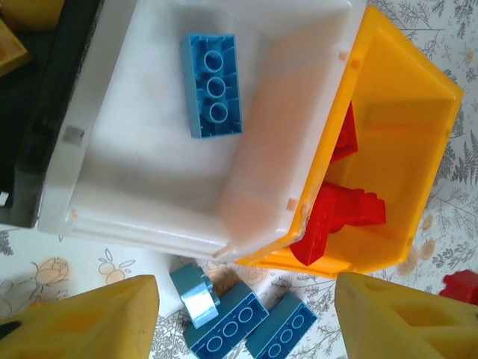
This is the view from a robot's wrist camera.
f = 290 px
### To move the white bin at (x=149, y=194) farther from the frame's centre, would a left or right pan of the camera help?
right

### Which half of a non-mirrored copy of this photo contains the part of the white bin at (x=149, y=194), left or right?
left

